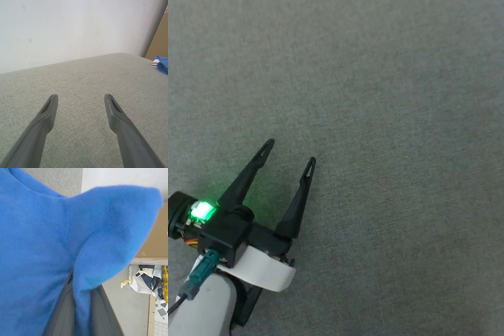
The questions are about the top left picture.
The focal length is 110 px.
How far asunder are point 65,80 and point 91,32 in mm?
363

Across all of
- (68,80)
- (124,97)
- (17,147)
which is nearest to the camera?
(17,147)

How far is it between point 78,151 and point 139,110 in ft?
0.387

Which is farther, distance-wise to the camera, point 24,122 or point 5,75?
point 5,75

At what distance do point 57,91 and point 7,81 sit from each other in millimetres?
99

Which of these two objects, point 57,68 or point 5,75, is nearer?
point 5,75

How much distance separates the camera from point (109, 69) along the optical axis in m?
0.311

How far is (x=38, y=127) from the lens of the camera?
7.0 cm

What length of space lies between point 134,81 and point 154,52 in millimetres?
709

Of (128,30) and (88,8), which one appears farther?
(128,30)

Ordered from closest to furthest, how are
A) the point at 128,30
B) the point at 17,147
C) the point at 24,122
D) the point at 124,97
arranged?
1. the point at 17,147
2. the point at 24,122
3. the point at 124,97
4. the point at 128,30

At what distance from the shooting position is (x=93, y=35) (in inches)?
20.61

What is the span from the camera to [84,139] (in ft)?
0.395

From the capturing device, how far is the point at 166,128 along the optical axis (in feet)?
0.507

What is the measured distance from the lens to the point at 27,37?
0.356 meters

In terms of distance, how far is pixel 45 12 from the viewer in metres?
0.356

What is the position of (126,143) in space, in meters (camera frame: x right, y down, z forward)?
(0.024, 0.034, 0.063)

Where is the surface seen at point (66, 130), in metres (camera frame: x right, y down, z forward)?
(-0.020, 0.053, 0.126)

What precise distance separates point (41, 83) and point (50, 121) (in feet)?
0.470

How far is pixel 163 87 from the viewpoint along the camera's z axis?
264 millimetres

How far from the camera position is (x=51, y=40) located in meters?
0.411

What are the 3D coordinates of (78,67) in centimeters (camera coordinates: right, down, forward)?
(-1.3, -4.4, 30.0)

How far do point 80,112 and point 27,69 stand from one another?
18.2 cm
